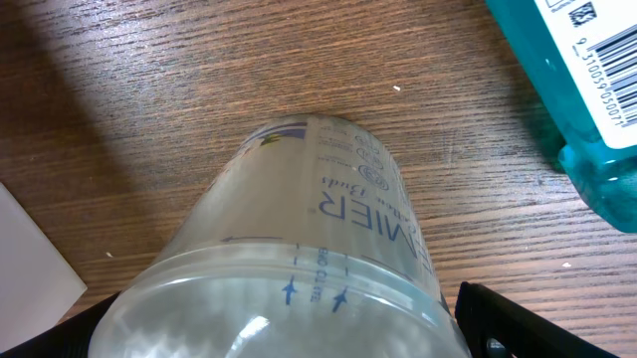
[INFO] how much farther point (x=130, y=260) is than point (x=595, y=35): 3.6in
[INFO] how much farther point (x=81, y=18) is than the teal bottle at (x=571, y=85): 1.1in
[INFO] how much farther point (x=90, y=291) is than the translucent round jar at (x=298, y=239): 4.6in
[INFO] how much farther point (x=293, y=162) is than point (x=343, y=264): 1.2in
